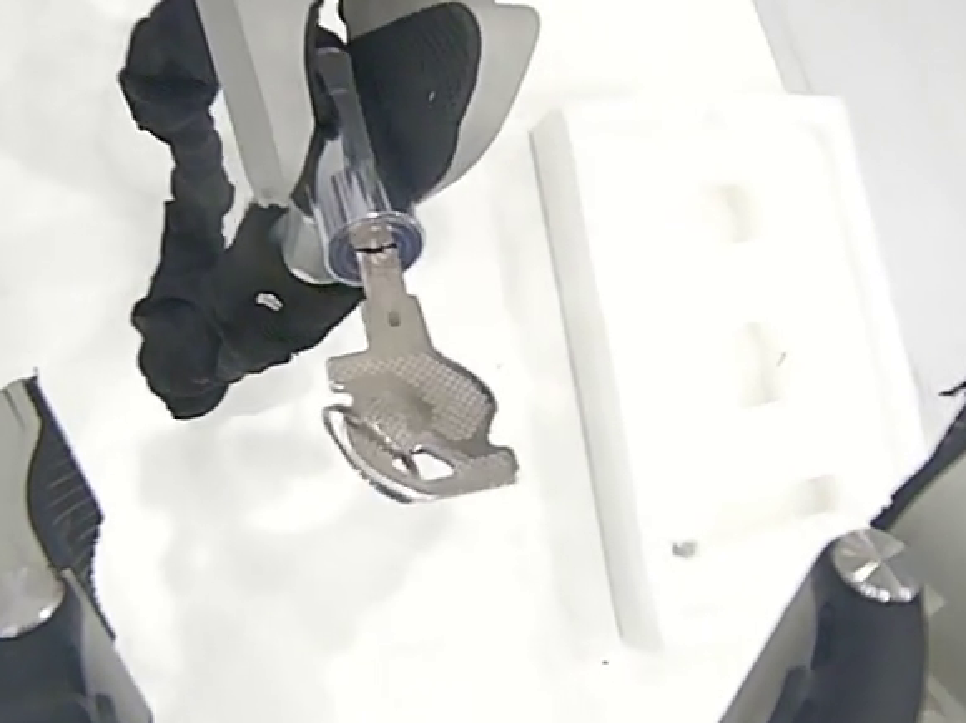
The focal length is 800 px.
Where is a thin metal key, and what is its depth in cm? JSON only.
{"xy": [416, 414], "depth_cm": 12.7}
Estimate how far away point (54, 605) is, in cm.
8.4
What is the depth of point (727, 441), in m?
0.453
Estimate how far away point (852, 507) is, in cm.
47.2
